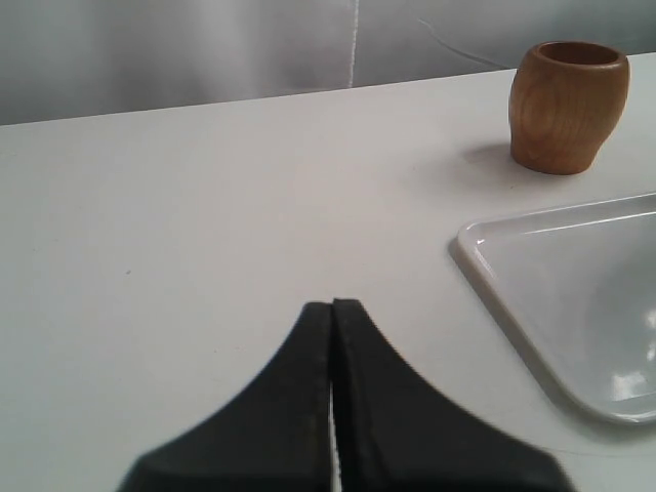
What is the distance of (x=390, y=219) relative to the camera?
42.5 centimetres

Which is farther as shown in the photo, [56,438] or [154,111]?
[154,111]

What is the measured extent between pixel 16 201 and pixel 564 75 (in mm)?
515

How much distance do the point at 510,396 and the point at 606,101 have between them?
253 mm

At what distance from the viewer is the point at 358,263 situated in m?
0.386

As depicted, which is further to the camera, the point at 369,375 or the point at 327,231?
the point at 327,231

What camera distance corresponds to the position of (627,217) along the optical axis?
39.6 centimetres

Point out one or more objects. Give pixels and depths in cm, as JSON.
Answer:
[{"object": "mortar", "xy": [568, 106], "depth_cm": 40.8}]

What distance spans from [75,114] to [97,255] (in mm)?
342

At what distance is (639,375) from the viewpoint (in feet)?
0.928

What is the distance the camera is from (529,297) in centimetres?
33.8

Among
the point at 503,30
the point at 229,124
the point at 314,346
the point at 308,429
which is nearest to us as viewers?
the point at 308,429

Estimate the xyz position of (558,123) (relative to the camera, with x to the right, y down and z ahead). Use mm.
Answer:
(191, -82, 419)

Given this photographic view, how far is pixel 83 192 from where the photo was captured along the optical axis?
0.509 m

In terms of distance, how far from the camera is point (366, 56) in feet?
2.271

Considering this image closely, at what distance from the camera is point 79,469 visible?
0.297m

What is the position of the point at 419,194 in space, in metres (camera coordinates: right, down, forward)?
(0.084, -0.026, 0.450)

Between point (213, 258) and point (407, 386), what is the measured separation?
34.9 cm
